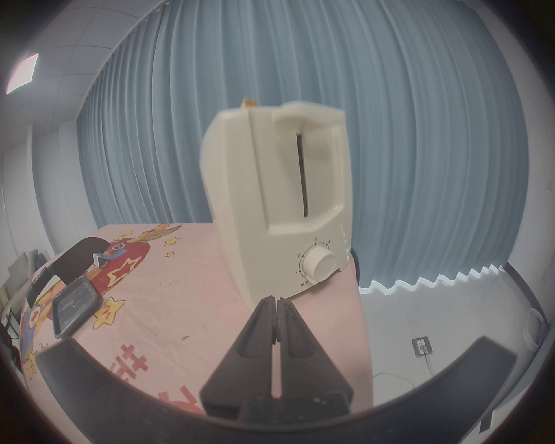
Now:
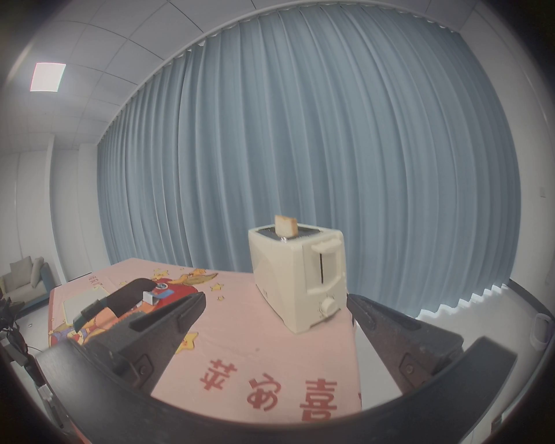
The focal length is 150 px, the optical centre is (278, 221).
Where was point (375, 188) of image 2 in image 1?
[379, 133]
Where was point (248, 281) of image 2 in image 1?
[209, 232]
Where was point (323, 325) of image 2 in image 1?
[306, 298]
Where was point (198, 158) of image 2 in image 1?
[172, 106]
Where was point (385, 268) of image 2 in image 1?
[385, 227]
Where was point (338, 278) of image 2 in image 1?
[339, 209]
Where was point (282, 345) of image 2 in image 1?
[226, 336]
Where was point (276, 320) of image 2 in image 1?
[229, 286]
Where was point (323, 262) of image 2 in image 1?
[306, 167]
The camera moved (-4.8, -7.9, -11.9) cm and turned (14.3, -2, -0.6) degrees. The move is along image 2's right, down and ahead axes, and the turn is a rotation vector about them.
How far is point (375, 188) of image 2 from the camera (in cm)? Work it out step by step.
Match in image 1: (379, 133)
Lens distortion: too large to triangulate
Depth by eye ≈ 77.9 cm
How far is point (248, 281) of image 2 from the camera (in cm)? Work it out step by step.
Match in image 1: (209, 232)
Lens distortion: small
Corrected for the turn = (209, 232) rotated by (-14.3, 2, 0.6) degrees = (212, 270)
Parallax in x = 212 − 248 = -36 px
Pixels from centre = 212 − 278 = -66 px
Depth = (focal length × move right − pixels from centre × move ahead) ÷ parallax = (150 × (-4.8) − (-66) × (-11.9)) ÷ (-36) = (-720 − 785.4) ÷ (-36) = -1505.4 ÷ (-36) = 41.8 cm
